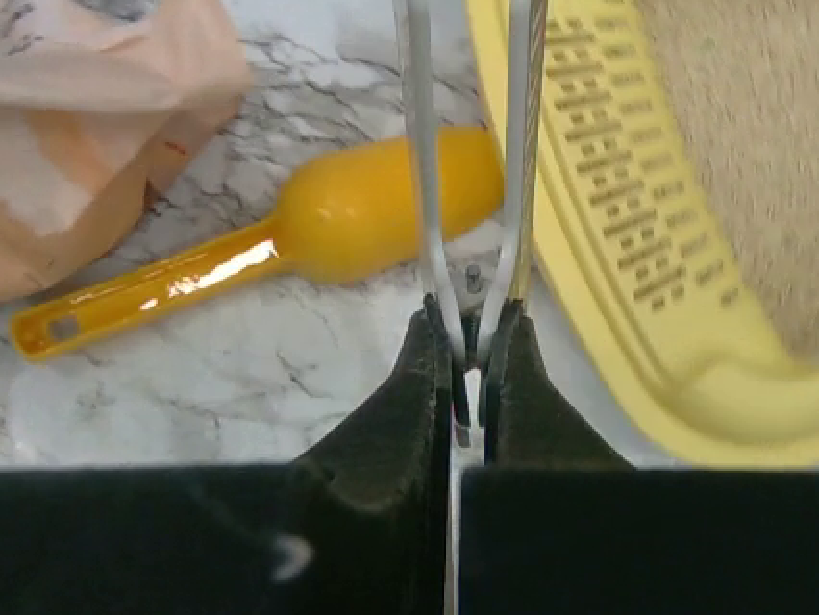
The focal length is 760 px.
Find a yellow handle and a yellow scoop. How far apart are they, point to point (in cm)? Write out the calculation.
Yellow handle: at (66, 323), depth ≈ 31.5 cm
Yellow scoop: at (343, 225), depth ≈ 32.4 cm
Offset across the image ≈ 12.2 cm
Depth offset = 32.4 - 31.5 = 0.9 cm
Total distance = √(offset across the image² + depth offset²) = √(12.2² + 0.9²) = 12.2 cm
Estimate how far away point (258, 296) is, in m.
0.353
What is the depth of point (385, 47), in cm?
38.2
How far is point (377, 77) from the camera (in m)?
0.379
